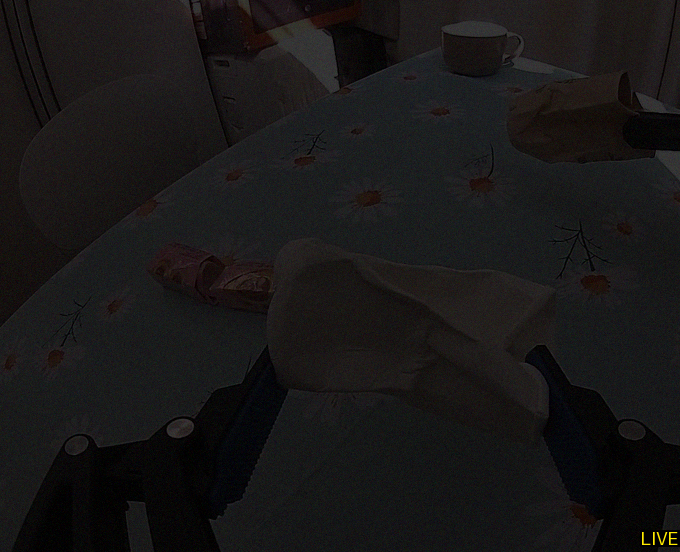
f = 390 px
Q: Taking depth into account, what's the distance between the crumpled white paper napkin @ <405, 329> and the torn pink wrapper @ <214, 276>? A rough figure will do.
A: about 0.19 m
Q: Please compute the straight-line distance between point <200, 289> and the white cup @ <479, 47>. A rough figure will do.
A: about 0.48 m
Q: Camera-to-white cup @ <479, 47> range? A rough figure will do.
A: about 0.45 m
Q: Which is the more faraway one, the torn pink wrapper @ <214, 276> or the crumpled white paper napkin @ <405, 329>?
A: the torn pink wrapper
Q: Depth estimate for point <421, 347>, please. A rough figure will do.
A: about 0.10 m
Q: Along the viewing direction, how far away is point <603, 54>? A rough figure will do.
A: about 0.66 m
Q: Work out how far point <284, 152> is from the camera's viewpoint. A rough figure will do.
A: about 0.41 m
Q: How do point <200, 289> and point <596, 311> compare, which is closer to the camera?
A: point <596, 311>
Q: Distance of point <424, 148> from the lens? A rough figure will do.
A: about 0.37 m
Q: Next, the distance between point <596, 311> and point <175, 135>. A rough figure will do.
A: about 0.79 m
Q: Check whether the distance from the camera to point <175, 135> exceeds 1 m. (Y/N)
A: N
